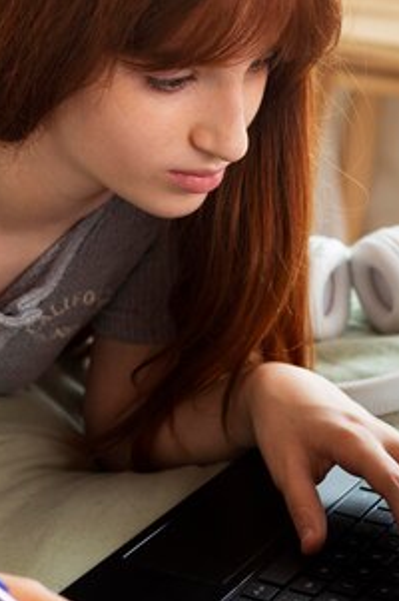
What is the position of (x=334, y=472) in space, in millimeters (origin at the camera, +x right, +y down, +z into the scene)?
(83, 106, 1073)

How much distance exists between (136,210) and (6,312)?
12 centimetres

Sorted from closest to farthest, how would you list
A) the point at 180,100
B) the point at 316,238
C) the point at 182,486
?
the point at 180,100 < the point at 182,486 < the point at 316,238

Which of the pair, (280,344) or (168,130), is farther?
(280,344)

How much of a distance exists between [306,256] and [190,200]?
8.4 inches

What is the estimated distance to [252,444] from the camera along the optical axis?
3.71 ft

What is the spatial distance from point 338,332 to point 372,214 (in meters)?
1.29

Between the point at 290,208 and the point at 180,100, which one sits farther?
the point at 290,208

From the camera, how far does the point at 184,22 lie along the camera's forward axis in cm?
89

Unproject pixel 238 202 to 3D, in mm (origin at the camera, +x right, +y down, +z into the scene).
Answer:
(25, -63, 1124)

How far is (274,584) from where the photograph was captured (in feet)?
2.99

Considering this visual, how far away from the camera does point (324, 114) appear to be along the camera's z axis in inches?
49.6

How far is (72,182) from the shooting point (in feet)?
3.49

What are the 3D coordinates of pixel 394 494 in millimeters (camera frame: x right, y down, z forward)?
(107, 107, 965)

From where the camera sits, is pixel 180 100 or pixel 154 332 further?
pixel 154 332

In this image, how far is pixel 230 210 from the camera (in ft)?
3.70

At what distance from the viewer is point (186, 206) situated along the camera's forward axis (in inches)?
38.5

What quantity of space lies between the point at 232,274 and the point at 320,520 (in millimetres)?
241

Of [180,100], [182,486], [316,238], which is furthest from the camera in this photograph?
[316,238]

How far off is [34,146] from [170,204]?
108 mm

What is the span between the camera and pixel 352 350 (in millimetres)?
1309

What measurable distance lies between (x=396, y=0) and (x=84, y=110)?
1.59 metres

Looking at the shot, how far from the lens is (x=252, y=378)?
3.69ft
